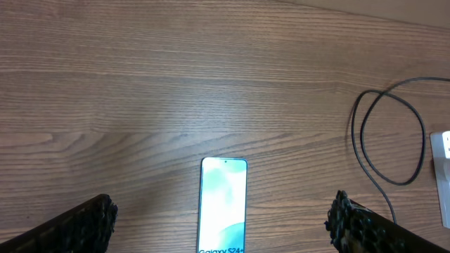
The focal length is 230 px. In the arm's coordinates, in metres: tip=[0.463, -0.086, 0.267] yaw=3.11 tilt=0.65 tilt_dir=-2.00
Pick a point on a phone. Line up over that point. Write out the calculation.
Phone: at (223, 171)
Where the gripper would land: (175, 170)
Offset right in the picture ≈ 0.075 m
Offset up in the picture ≈ -0.001 m
Picture right, in the arm's axes = (cos(yaw), sin(yaw)) = (cos(3.11), sin(3.11)) = (-1.000, 0.032)
Picture up, in the arm's axes = (-sin(yaw), cos(yaw)) = (-0.032, -1.000)
Move = offset right * picture right + offset up * picture up = 0.075 * (-1.000, 0.032) + (-0.001) * (-0.032, -1.000) = (-0.075, 0.003) m
New position = tip + move = (0.463, -0.086) + (-0.075, 0.003) = (0.388, -0.083) m
Length of the move = sqrt((-0.075)^2 + 0.003^2) = 0.075 m
Lined up before the move (within 0.02 m)? 0.075 >= 0.02, so no
